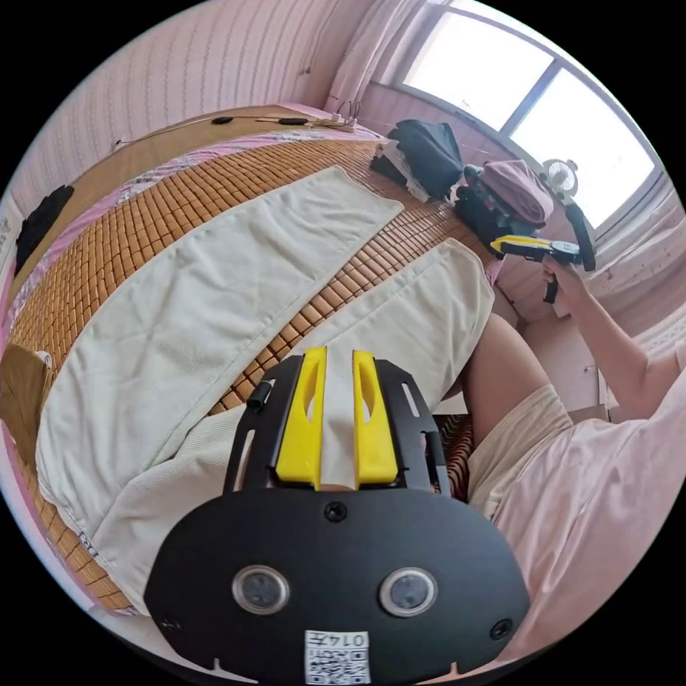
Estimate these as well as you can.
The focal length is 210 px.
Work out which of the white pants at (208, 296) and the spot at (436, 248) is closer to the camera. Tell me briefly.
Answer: I'd say the white pants at (208, 296).
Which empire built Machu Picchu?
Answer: The Inca Empire
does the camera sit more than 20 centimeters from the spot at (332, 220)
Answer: yes
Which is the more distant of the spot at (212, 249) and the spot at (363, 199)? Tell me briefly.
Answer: The spot at (363, 199) is further away.
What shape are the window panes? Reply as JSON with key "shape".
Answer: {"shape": "rectangular"}
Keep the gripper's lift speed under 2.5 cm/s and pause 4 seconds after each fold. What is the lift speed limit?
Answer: The lift speed must stay under 2.5 cm/s.
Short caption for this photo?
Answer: White pants laid on a bed mat
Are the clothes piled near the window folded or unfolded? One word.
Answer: Folded
